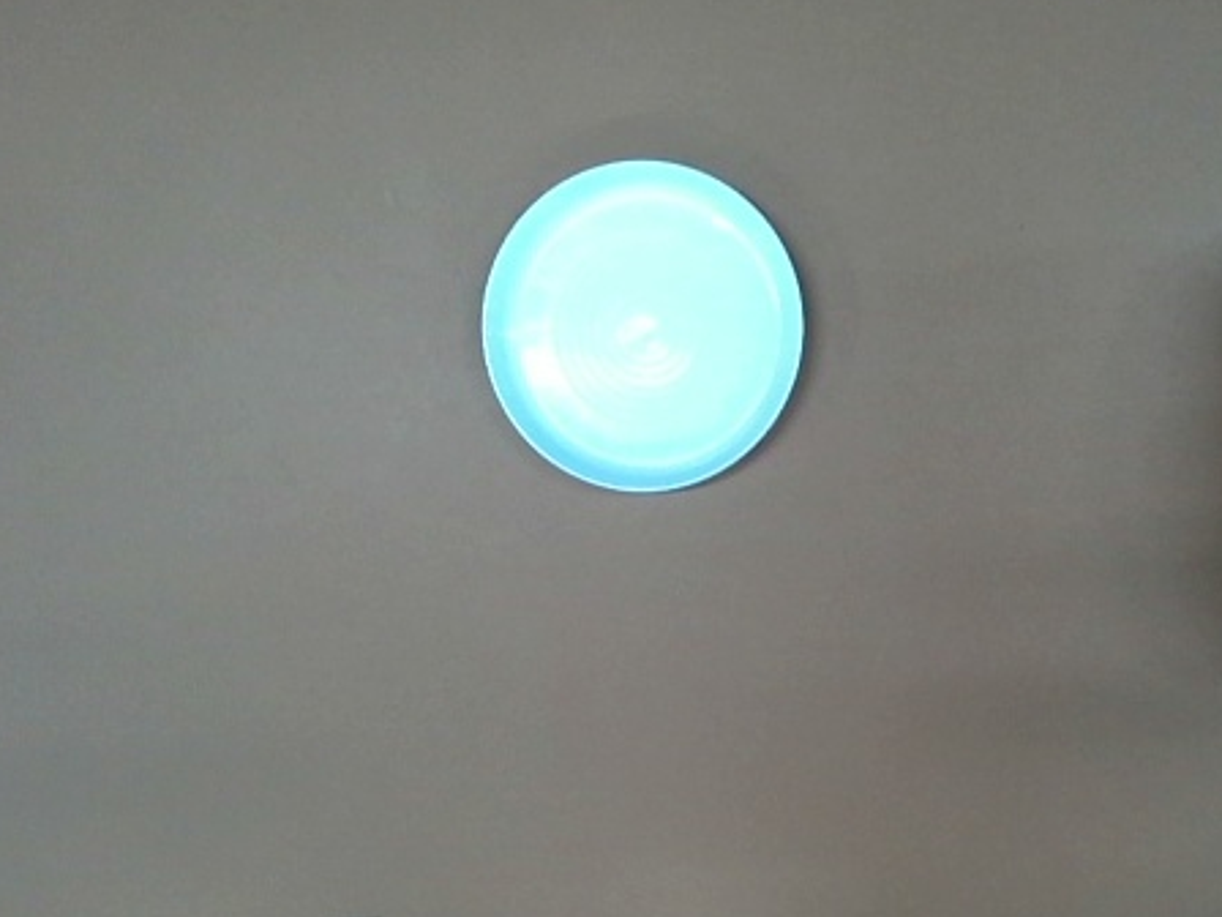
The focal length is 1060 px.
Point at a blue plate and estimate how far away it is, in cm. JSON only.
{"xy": [642, 307], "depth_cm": 61.2}
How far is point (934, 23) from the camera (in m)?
0.587
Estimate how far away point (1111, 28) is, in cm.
58.2
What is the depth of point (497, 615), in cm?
64.8
